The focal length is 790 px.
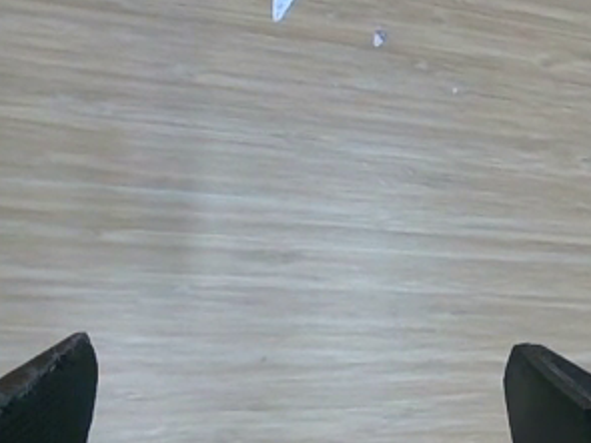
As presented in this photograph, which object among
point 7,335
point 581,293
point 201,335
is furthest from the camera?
point 581,293

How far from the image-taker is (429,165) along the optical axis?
1.204 ft

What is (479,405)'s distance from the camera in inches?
15.37

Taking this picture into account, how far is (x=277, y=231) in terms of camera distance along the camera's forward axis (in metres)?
0.347

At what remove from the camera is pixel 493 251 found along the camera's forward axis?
15.08 inches

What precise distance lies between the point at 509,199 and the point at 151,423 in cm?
19.9

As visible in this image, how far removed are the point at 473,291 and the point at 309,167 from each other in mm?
105

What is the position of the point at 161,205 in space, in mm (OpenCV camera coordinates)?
(-56, -6, 330)

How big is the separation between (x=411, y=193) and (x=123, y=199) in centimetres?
13.1

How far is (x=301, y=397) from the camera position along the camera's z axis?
360 mm

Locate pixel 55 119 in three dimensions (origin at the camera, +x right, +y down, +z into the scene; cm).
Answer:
(-9.4, -4.0, 31.4)

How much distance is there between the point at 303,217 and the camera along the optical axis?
1.149 ft

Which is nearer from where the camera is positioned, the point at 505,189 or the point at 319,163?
the point at 319,163

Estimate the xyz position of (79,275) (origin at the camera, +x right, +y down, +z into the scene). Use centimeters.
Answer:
(-8.8, 2.2, 32.3)

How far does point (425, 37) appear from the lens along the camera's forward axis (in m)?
0.359

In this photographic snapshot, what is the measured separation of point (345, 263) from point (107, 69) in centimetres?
13.3

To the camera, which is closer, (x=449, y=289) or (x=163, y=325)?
(x=163, y=325)

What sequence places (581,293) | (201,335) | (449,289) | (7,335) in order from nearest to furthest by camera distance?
(7,335) < (201,335) < (449,289) < (581,293)

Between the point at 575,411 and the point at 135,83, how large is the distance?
252 mm

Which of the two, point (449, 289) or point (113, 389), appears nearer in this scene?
point (113, 389)

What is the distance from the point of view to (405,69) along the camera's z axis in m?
0.358

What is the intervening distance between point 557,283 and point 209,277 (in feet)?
0.593

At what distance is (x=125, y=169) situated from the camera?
0.324m
